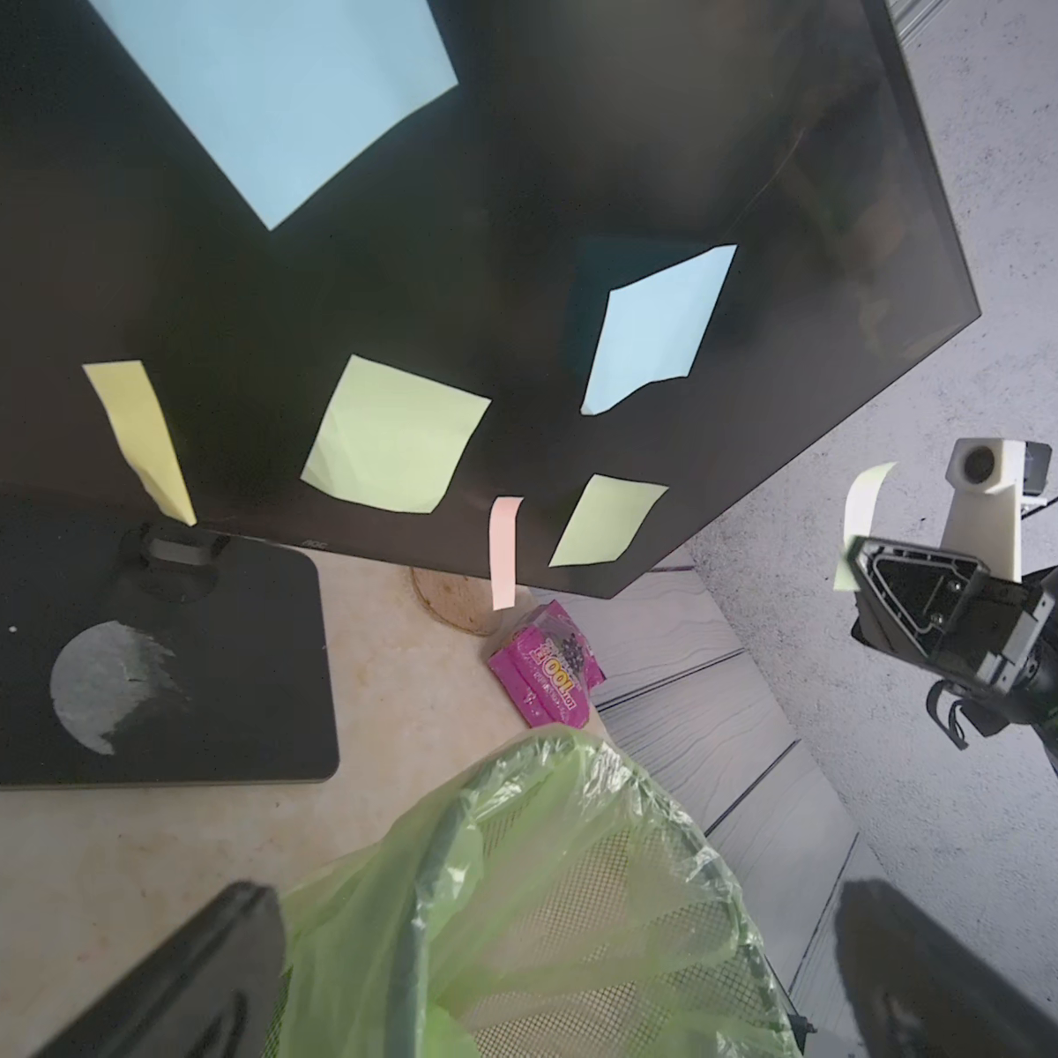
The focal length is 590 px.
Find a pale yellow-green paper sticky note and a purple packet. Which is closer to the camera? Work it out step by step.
Pale yellow-green paper sticky note: pixel (122, 380), depth ~ 23.5 cm
Purple packet: pixel (546, 666), depth ~ 67.9 cm
Compare the depths: 23.5 < 67.9
Closer to the camera: pale yellow-green paper sticky note
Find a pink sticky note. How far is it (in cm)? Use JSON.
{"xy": [504, 512], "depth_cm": 39.7}
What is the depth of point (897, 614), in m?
0.355
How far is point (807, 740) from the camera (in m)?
0.767
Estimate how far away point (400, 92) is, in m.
0.189
